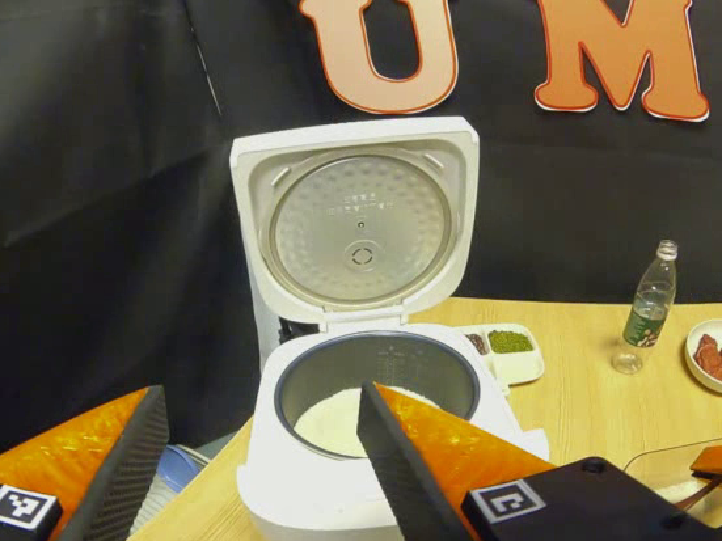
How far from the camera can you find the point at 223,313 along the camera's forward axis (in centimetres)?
111.6

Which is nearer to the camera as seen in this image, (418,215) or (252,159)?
(252,159)

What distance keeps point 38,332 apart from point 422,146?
64.5 cm

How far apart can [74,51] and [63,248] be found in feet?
1.363

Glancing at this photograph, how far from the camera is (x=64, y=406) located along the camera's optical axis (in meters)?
0.597

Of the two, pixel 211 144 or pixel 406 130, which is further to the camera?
pixel 211 144

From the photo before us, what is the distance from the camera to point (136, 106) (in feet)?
2.260

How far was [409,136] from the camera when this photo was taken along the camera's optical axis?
362mm

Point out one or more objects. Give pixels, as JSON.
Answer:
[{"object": "white plastic rice cooker", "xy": [328, 494]}]

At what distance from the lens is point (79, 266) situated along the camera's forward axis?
59.7 centimetres

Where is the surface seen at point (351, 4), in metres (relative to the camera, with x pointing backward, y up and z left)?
(-0.700, 0.608, -0.019)

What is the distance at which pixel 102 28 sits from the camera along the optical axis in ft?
1.874

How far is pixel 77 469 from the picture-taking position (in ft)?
0.247

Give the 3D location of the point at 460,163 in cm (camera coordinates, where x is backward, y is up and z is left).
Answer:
(-38.3, 11.2, -9.9)

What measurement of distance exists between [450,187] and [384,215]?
7.4 cm

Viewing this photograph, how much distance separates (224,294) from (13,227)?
2.220 ft

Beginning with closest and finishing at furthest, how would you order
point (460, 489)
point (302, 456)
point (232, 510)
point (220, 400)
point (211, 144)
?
point (460, 489) → point (302, 456) → point (232, 510) → point (211, 144) → point (220, 400)

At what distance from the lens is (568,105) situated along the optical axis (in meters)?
0.645
